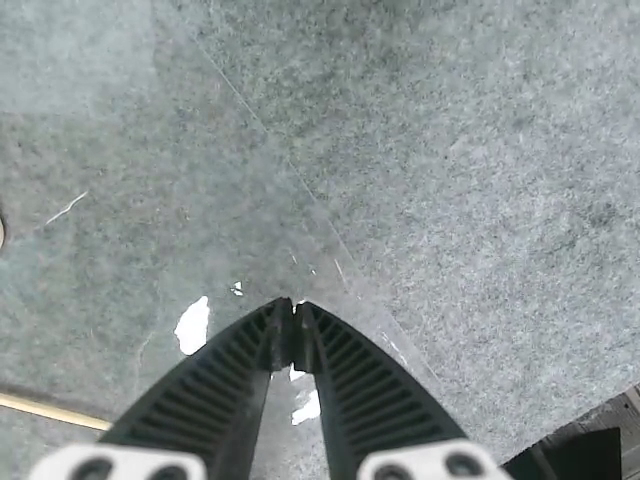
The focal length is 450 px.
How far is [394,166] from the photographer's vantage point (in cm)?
21.7

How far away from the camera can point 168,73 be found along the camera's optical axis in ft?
0.663

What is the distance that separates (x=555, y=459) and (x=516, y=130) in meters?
1.175

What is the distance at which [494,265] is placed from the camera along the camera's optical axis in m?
0.234

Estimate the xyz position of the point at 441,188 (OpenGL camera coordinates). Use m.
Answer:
(0.055, 0.025, -0.220)

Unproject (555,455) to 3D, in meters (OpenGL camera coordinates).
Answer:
(0.562, -0.535, -1.126)

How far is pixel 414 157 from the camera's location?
0.706 feet

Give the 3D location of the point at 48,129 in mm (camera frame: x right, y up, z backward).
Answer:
(-130, 51, -209)

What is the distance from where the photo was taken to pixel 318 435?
0.874ft

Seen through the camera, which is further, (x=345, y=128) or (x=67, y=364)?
(x=67, y=364)

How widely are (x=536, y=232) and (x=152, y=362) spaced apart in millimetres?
215

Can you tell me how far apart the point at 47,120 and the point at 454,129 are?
188 mm

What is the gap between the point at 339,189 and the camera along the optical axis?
8.65 inches

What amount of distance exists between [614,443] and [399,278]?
1.260 metres

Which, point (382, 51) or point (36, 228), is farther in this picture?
point (36, 228)

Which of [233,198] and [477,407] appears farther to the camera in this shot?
[477,407]

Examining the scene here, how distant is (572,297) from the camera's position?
0.240m

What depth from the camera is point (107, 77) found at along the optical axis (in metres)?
0.203

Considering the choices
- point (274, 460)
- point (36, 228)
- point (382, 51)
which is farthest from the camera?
point (274, 460)

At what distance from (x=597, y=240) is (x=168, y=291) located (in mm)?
222

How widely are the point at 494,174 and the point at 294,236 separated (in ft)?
0.336

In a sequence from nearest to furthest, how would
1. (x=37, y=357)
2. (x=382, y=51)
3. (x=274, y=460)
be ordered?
(x=382, y=51) → (x=37, y=357) → (x=274, y=460)

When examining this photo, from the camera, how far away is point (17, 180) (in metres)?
0.216
